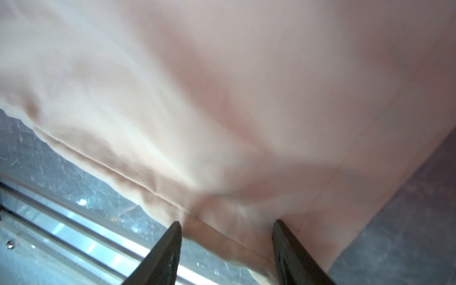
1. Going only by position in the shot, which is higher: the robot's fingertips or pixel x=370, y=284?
the robot's fingertips
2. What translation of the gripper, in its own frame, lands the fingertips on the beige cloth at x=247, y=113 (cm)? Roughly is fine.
1 centimeter to the right, then 6 centimeters up, then 2 centimeters forward
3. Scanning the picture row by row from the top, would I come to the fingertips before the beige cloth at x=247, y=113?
no
